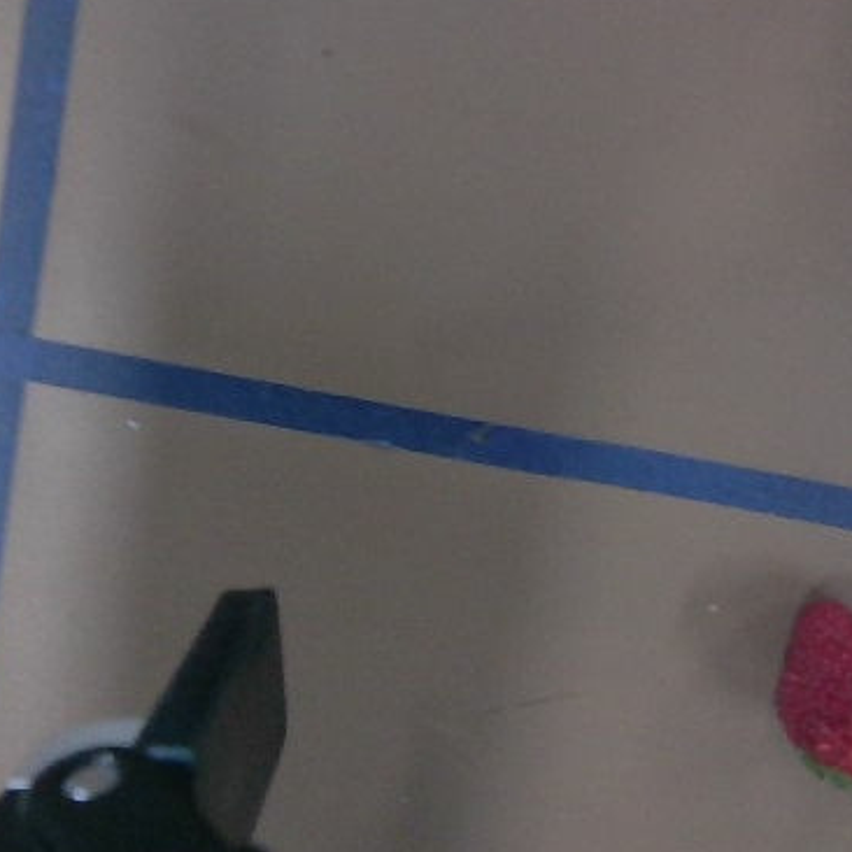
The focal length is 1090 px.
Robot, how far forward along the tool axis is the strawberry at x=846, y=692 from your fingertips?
2.5 inches

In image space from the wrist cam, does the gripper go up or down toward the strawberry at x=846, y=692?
down

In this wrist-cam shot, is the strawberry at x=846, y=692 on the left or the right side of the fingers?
right

